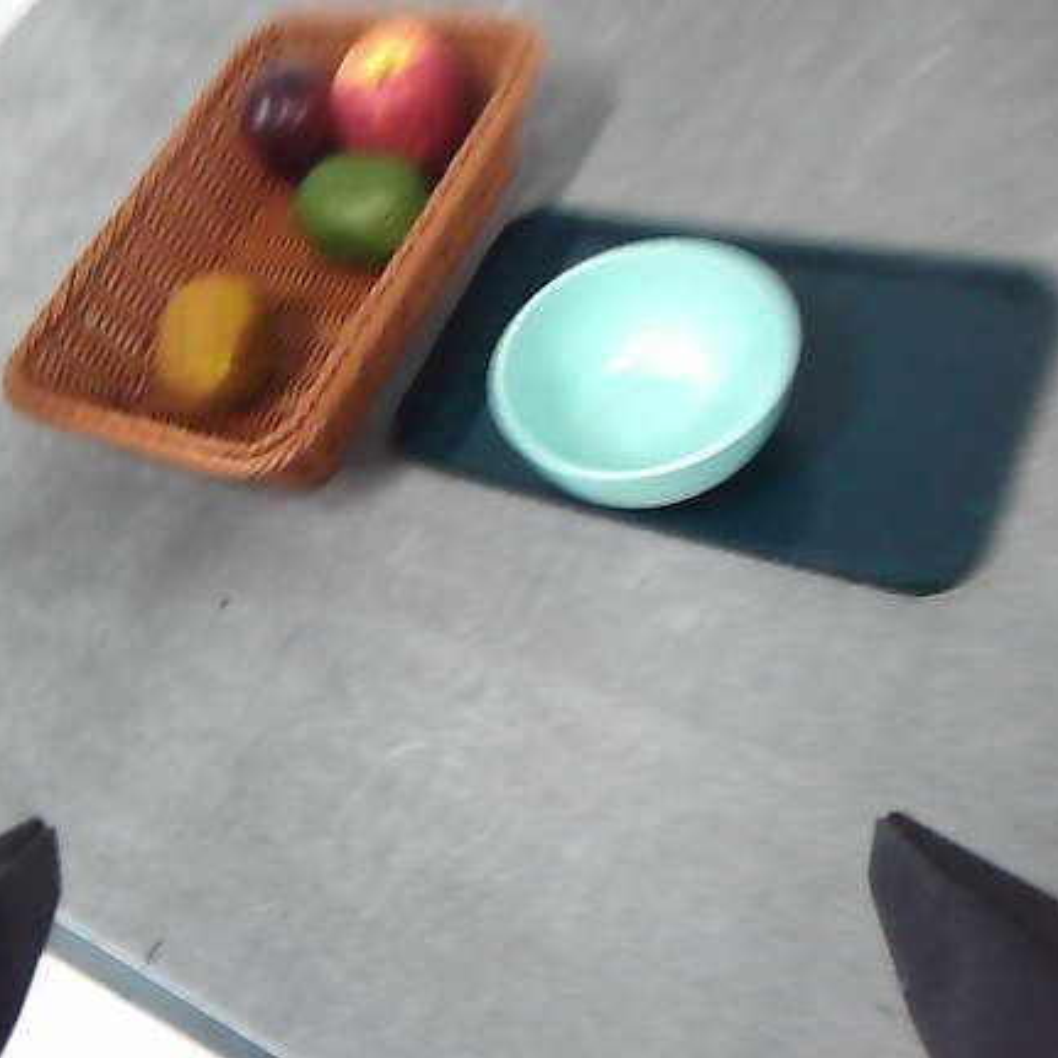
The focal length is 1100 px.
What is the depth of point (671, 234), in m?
0.54
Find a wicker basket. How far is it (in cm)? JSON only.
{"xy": [207, 209], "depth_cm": 61.4}
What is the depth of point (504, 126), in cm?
53.6
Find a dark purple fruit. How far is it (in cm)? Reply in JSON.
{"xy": [288, 133], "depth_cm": 58.5}
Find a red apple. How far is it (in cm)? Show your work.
Position in the image: (403, 87)
Edges: (337, 73), (466, 105)
Size in the image = sqrt((466 - 337)**2 + (105 - 73)**2) = 133 px
Actual size ~ 6.7 cm
Distance from the camera = focal length * actual size / size in the image = 1100 * 6.7 / 133 = 55.4 cm
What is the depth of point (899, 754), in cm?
39.4
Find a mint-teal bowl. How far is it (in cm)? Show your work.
Position in the image: (644, 369)
Edges: (544, 475), (758, 261)
Size in the image = sqrt((758 - 544)**2 + (475 - 261)**2) = 303 px
Actual size ~ 12.2 cm
Distance from the camera = focal length * actual size / size in the image = 1100 * 12.2 / 303 = 44.3 cm
